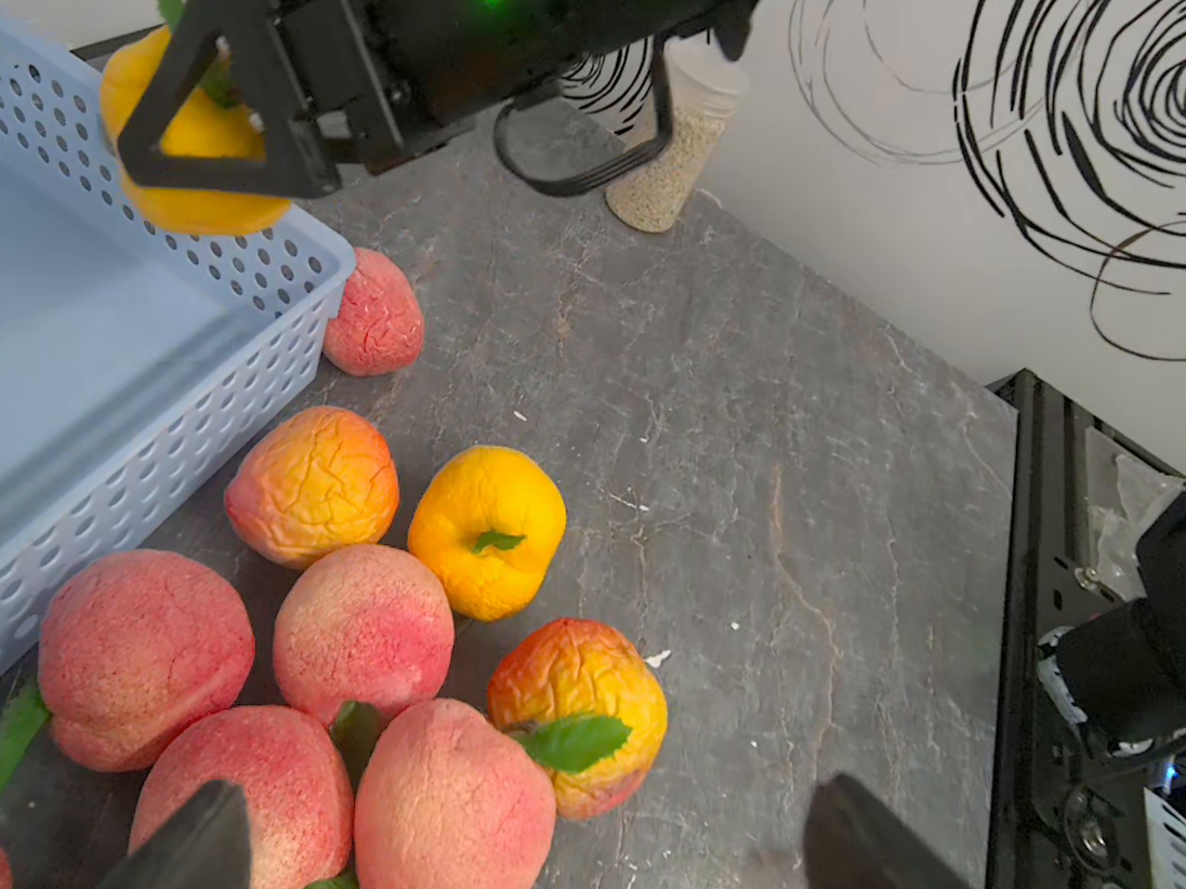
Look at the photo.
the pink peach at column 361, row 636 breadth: 2.6 in.
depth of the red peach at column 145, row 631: 9.5 in.
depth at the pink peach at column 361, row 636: 10.3 in.
